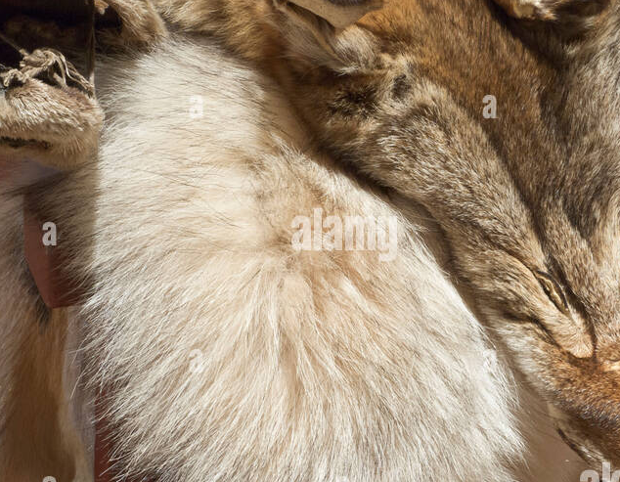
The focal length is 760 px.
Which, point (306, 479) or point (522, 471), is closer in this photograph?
point (306, 479)

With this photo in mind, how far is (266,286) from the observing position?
1.86 feet

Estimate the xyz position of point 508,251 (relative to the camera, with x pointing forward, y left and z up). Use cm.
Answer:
(59, -15, -1)

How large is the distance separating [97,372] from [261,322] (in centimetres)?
16

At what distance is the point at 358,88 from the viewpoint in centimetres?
59

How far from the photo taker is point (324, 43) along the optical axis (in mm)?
567

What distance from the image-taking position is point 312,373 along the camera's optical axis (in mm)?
563

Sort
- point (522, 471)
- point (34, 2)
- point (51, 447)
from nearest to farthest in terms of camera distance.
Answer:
point (34, 2) < point (522, 471) < point (51, 447)

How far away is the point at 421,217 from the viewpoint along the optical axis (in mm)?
617

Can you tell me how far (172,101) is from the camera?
61cm

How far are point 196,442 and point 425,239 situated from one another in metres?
0.24

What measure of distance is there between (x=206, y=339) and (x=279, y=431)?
0.28ft

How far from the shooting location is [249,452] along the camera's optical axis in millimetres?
558

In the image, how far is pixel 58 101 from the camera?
51cm

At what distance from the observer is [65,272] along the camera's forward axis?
61 cm

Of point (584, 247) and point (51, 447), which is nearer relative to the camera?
point (584, 247)

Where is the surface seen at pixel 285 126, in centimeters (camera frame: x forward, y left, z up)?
(61, 2, 9)

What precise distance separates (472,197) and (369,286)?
11cm

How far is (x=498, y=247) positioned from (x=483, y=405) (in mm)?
132

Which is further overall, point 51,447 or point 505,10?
point 51,447

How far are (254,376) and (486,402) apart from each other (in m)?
0.20

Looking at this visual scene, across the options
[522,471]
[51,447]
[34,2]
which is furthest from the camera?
[51,447]

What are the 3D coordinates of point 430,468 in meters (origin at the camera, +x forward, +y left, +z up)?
(0.59, -0.10, -0.18)
